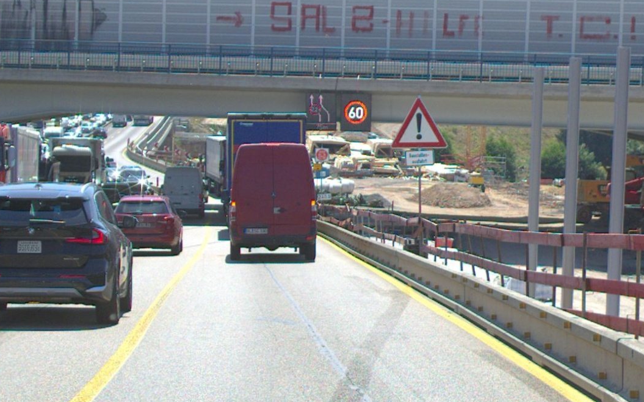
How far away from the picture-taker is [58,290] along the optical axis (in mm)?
22480

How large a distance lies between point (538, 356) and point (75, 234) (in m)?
5.73

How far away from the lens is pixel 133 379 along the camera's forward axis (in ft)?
55.4

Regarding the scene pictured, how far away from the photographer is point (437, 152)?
42359mm

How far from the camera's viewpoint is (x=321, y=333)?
22668 millimetres

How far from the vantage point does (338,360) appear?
18958mm

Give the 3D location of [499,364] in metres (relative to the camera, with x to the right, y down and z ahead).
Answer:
(1.58, 1.45, 18.61)

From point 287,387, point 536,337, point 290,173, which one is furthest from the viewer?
point 290,173

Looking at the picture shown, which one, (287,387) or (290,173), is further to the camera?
(290,173)

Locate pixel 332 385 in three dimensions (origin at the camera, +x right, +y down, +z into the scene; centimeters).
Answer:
(9, 146, 1663)

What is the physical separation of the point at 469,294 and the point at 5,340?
8.81 m

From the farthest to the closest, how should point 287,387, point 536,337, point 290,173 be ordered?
point 290,173, point 536,337, point 287,387

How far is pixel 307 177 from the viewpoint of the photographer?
46146 mm

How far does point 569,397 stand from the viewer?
15.7 m

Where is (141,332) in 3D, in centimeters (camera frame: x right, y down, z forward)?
(-195, 141, 2255)

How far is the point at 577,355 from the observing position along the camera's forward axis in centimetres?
1782

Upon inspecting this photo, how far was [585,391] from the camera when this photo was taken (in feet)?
53.3

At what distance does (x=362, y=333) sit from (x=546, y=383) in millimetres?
6018

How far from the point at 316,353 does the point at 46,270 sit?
13.2 feet

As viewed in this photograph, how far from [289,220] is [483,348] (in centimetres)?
2568

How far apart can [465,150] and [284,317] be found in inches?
693

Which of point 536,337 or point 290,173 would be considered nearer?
point 536,337
